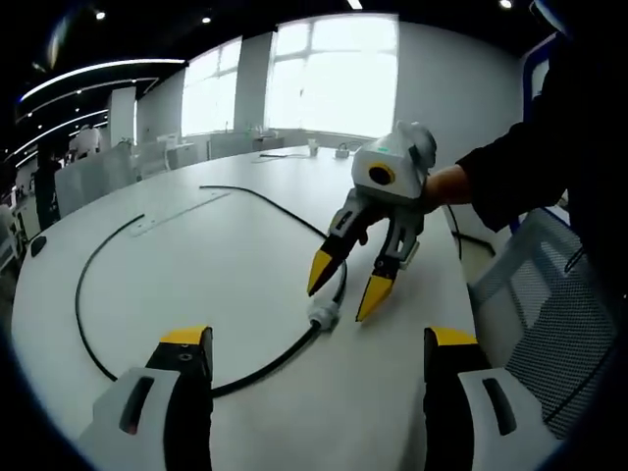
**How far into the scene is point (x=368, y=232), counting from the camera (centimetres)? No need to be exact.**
39 cm

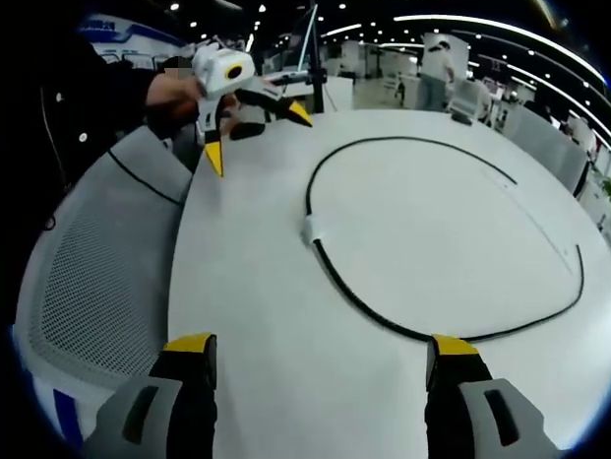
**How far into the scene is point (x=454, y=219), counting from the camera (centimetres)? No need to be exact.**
23 cm

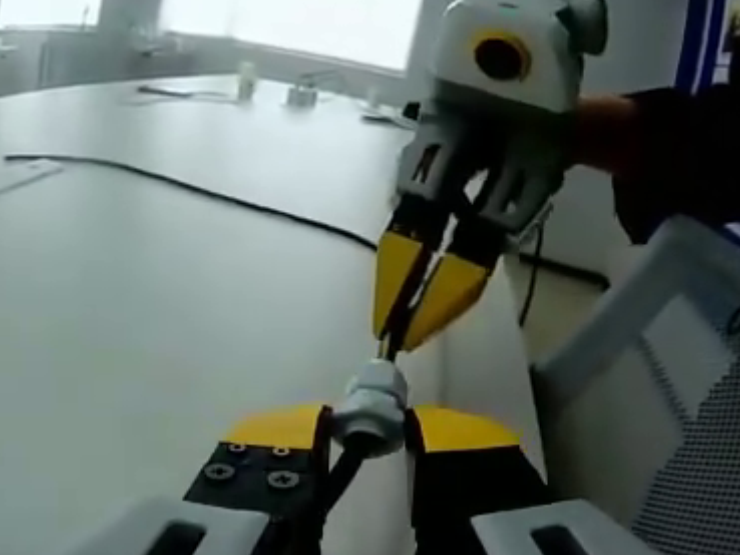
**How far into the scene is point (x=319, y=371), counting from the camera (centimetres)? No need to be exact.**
27 cm

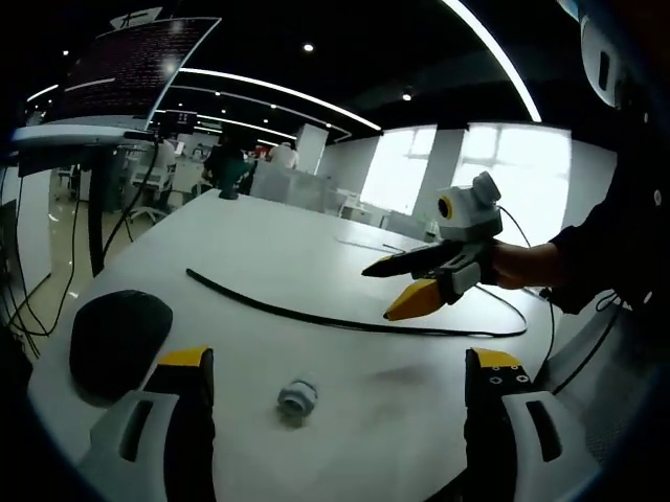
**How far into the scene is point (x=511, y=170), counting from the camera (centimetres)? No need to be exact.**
204 cm

